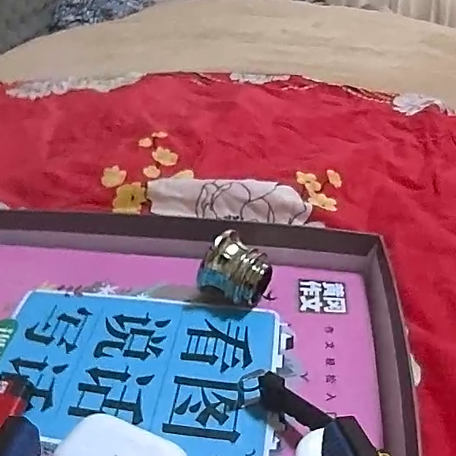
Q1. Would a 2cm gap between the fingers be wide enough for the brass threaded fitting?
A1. No.

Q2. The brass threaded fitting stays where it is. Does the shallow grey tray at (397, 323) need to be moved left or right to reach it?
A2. Left.

